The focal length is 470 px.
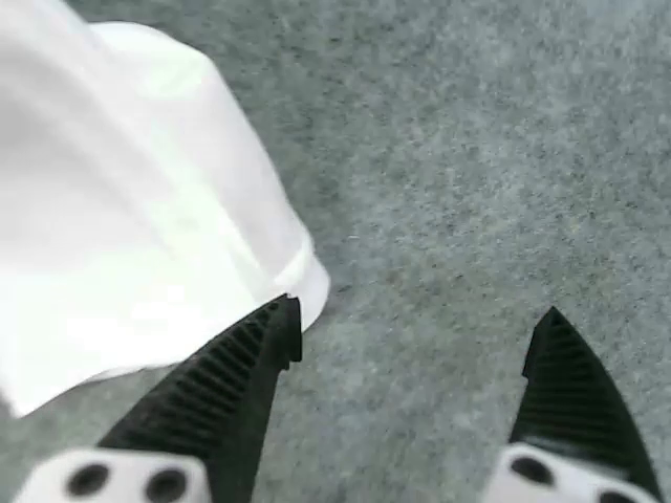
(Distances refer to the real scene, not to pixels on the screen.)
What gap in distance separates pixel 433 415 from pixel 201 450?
13.9cm

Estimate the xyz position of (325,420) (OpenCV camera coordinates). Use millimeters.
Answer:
(-2, 71, 193)

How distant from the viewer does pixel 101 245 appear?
0.136 meters

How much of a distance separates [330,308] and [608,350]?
11.4 centimetres

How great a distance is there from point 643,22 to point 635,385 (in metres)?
0.141

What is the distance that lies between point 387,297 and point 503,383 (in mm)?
64

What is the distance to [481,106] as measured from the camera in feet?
0.512

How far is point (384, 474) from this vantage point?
20.5 centimetres

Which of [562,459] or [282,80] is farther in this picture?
[282,80]

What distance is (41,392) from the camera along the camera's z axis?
6.74 inches

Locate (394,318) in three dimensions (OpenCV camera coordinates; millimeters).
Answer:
(25, 28, 180)

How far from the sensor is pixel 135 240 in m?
0.134

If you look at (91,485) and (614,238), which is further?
(614,238)

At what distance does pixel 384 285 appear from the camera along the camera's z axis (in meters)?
0.175

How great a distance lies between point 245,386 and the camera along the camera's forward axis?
94 millimetres

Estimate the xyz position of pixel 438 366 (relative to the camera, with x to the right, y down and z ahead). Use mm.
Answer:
(43, 48, 189)

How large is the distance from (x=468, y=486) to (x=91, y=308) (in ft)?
0.565

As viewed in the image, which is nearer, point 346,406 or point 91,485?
point 91,485

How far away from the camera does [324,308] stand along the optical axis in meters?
0.176

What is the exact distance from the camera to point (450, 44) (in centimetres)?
14.9

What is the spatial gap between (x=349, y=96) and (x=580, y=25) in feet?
0.248
